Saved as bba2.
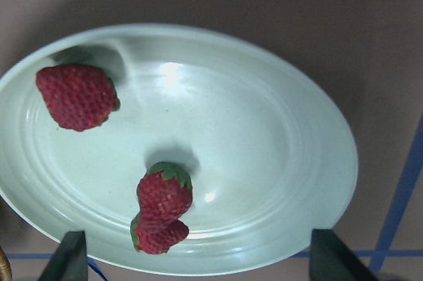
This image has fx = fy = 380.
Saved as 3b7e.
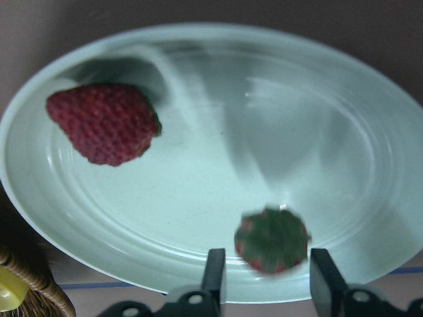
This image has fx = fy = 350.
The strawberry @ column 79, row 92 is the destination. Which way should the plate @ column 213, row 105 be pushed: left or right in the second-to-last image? left
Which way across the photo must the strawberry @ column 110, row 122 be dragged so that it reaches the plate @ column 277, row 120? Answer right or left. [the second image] right
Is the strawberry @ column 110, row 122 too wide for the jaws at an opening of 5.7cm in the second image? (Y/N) N
